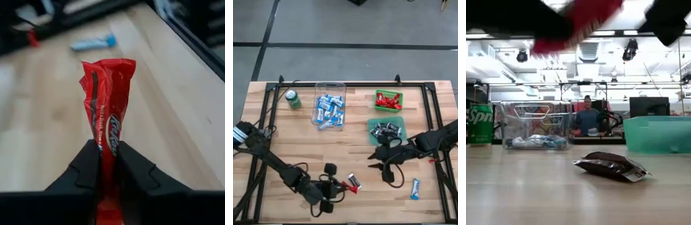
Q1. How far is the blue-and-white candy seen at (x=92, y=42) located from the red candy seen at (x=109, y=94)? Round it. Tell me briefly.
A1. Around 13 inches.

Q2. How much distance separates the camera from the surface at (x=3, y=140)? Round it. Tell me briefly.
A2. I'd estimate 11 inches.

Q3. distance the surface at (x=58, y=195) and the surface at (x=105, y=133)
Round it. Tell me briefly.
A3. I get 2 inches.

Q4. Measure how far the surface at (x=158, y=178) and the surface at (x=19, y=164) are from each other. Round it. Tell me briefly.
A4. Approximately 9 inches.

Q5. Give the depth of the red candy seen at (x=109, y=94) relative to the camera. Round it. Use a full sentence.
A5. The camera is 4 inches from the red candy seen at (x=109, y=94).

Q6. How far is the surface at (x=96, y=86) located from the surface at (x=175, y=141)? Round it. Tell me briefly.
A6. roughly 6 inches

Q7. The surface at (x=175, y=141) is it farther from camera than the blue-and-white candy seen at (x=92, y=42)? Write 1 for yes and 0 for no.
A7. 0

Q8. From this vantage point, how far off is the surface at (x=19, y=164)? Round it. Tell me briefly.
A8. The depth is 10 inches.

